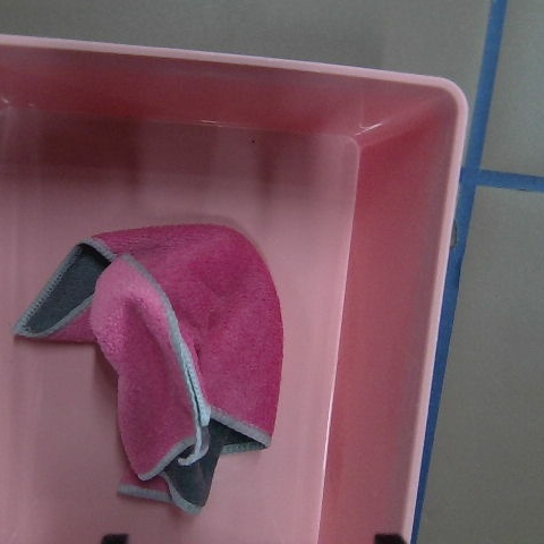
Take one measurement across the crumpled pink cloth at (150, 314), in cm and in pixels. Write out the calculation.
Real size ≈ 16.6 cm
Endpoints: (97, 235), (243, 451)
Size in the image = √((243 − 97)² + (451 − 235)²) = 261 px
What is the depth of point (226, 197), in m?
0.33
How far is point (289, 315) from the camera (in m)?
0.34
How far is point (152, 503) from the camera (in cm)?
34.6
